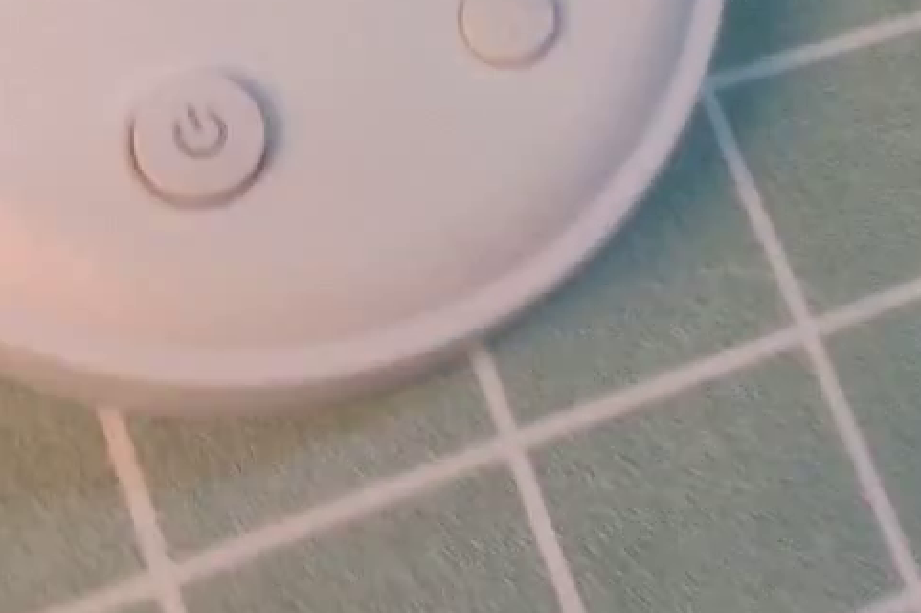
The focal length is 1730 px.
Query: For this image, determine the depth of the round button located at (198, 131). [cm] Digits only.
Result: 20.0
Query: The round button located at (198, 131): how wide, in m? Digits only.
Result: 0.015
